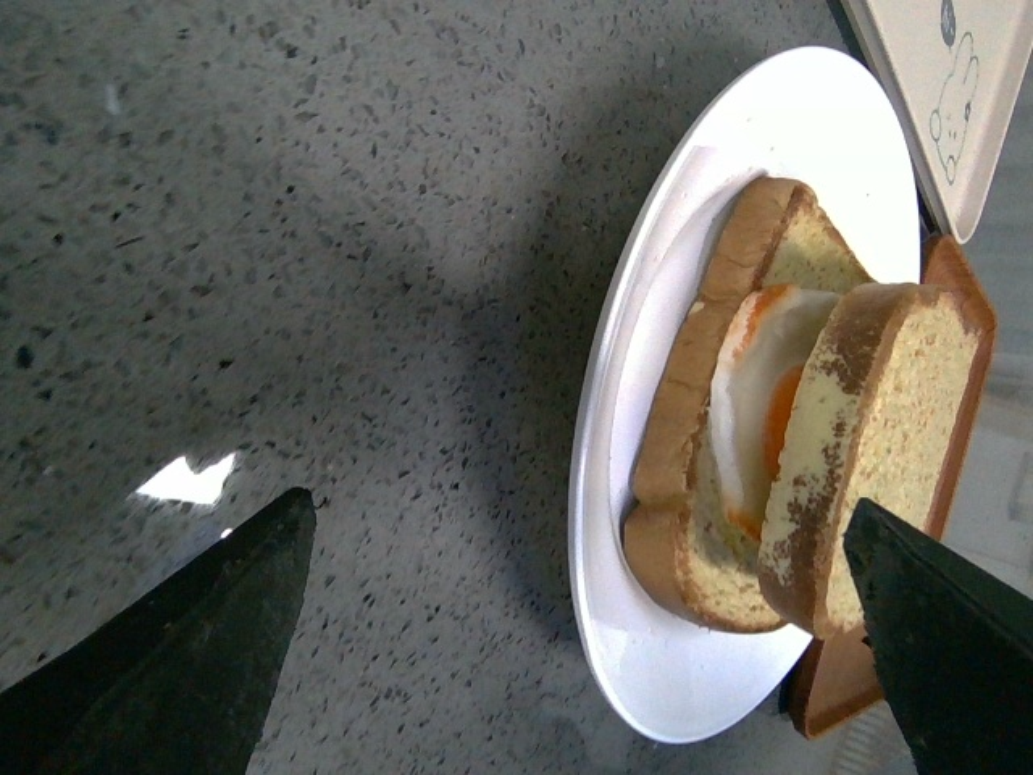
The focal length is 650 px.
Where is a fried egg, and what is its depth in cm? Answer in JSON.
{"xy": [777, 326], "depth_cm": 18.6}
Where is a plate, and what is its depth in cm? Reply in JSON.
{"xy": [809, 117], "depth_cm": 19.2}
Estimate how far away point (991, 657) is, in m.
0.07
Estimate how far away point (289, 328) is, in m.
0.12
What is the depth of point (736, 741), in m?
0.32
